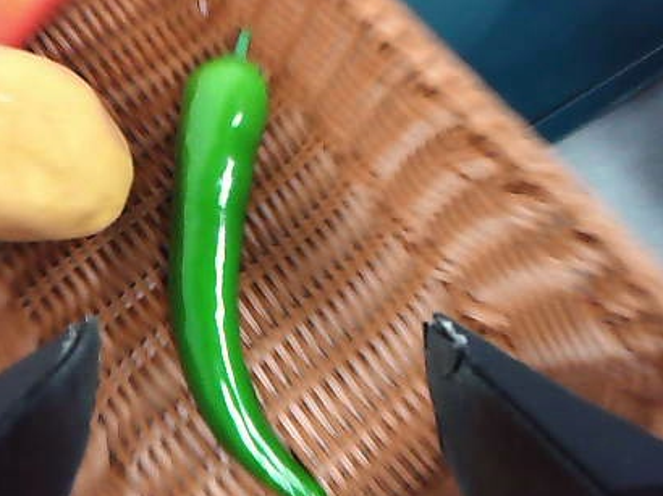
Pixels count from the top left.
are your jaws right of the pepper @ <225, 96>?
yep
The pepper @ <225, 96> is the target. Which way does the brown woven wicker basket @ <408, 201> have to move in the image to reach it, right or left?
left
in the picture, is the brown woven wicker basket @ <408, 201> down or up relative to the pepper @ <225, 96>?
down
